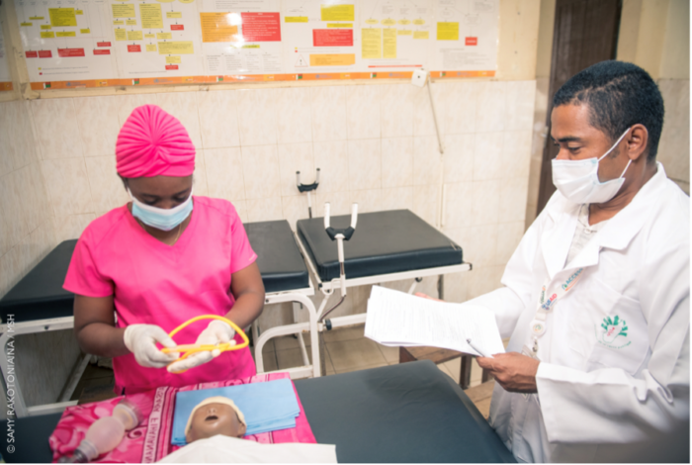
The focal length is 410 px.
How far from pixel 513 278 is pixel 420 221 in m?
1.21

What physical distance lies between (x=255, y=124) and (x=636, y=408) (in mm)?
2253

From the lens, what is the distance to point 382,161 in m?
2.73

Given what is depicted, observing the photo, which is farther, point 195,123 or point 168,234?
point 195,123

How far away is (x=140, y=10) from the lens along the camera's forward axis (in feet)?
7.13

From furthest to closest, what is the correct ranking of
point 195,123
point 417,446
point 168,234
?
1. point 195,123
2. point 168,234
3. point 417,446

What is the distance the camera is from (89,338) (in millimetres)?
1021

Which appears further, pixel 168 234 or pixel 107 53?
pixel 107 53

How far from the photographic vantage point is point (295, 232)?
2697 millimetres

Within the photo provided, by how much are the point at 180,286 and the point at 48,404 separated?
1.54 m

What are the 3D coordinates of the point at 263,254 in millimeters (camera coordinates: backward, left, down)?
(-2076, 421, 113)

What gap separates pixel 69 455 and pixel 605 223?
129 cm

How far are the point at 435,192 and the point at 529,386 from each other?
205 centimetres

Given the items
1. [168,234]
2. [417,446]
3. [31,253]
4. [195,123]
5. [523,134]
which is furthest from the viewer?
[523,134]

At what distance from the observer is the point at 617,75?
0.86m

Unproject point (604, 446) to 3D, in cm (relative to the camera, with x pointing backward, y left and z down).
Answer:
(-86, -55, 45)

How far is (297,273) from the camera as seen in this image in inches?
75.0

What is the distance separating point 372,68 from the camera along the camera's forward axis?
256 cm

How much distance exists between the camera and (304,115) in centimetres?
253

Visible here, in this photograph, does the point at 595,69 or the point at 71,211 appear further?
the point at 71,211

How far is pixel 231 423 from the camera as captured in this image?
83 centimetres

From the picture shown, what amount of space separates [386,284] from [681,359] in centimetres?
225

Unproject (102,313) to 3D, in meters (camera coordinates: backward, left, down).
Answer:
(-1.06, 0.64, 0.21)
